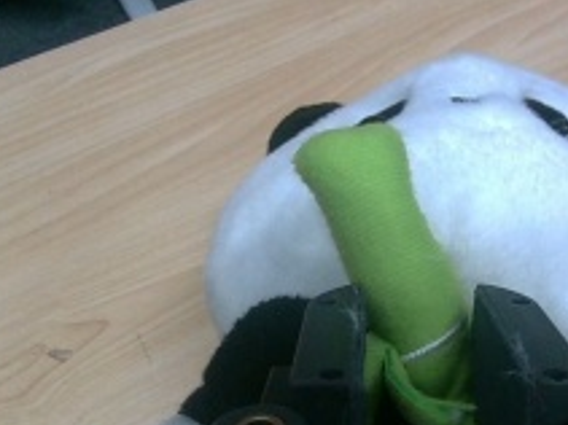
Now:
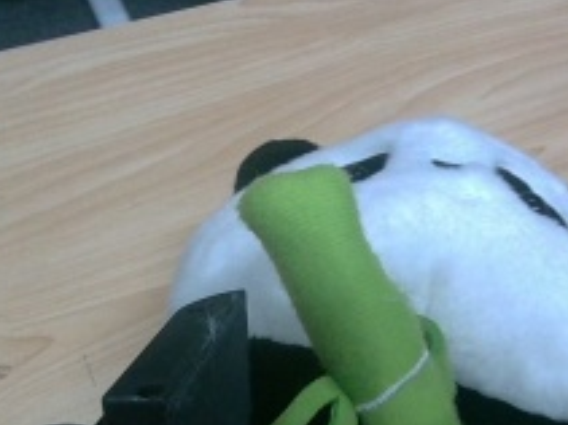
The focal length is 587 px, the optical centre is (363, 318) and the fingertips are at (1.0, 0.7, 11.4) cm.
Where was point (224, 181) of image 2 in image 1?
[263, 154]
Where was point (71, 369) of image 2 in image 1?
[127, 350]
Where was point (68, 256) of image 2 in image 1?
[117, 242]
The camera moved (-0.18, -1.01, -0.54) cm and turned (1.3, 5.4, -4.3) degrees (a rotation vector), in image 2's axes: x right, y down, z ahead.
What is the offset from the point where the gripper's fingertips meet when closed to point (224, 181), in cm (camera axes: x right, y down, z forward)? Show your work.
In image 1: (263, 154)
Lens distortion: small
Without the rotation = (263, 154) rotated by (-1.3, -5.4, 4.3) degrees = (218, 156)
Disparity in y = 156 - 181 = -25 px
Pixels from centre = 156 - 318 = -162 px
Depth = (focal length × move down - pixels from centre × move ahead) / disparity = (587 × (-1.01) - (-162) × (-0.54)) / (-25) = (-592.87 - 87.48) / (-25) = -680.35 / (-25) = 27.2 cm
Right of the camera = (x - centre x) × depth / focal length = (224 - 363) × 27.2 / 587 = -6.4 cm
Down from the camera = (y - centre y) × depth / focal length = (181 - 318) × 27.2 / 587 = -6.3 cm
From the fingertips = (right, down, depth) - fingertips = (-6.4, -6.3, 27.2) - (1.0, 0.7, 11.4) = (-7.4, -7.0, 15.8) cm
Between the fingers? no
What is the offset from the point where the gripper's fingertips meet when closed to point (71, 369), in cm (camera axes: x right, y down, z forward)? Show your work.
In image 1: (127, 350)
Lens distortion: small
Without the rotation = (127, 350) rotated by (-1.3, -5.4, 4.3) degrees = (57, 344)
Disparity in y = 344 - 369 = -25 px
Pixels from centre = 344 - 318 = 26 px
Depth = (focal length × move down - pixels from centre × move ahead) / disparity = (587 × (-1.01) - 26 × (-0.54)) / (-25) = (-592.87 - (-14.04)) / (-25) = -578.83 / (-25) = 23.2 cm
Right of the camera = (x - centre x) × depth / focal length = (71 - 363) × 23.2 / 587 = -11.5 cm
Down from the camera = (y - centre y) × depth / focal length = (369 - 318) × 23.2 / 587 = 2.0 cm
From the fingertips = (right, down, depth) - fingertips = (-11.5, 2.0, 23.2) - (1.0, 0.7, 11.4) = (-12.5, 1.3, 11.8) cm
Between the fingers? no
